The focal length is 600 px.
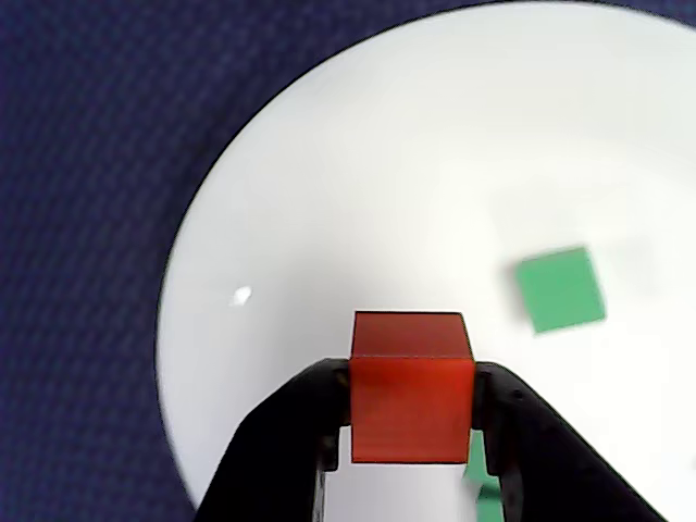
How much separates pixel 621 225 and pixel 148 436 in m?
0.186

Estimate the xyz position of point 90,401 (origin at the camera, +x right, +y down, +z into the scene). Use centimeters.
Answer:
(-12.2, 5.9, 20.7)

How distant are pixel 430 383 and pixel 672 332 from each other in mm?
112

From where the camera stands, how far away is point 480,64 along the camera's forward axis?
16.2 centimetres

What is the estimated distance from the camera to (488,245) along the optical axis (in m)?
0.187

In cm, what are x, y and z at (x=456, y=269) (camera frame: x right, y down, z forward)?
(2.1, 0.4, 19.1)

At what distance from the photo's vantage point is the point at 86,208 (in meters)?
0.200

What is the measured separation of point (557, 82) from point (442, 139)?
40 mm

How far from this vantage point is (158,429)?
20.3cm

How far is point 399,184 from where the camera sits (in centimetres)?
18.5

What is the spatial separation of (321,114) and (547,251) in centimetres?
8.1

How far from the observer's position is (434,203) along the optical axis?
187mm

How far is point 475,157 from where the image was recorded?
0.590 ft

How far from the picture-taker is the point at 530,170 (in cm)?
17.8

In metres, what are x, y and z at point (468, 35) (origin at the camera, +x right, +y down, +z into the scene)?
(0.022, -0.062, 0.157)

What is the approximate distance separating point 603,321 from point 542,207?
42 mm

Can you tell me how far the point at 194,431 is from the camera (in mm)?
190

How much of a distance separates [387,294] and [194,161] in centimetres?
7.9
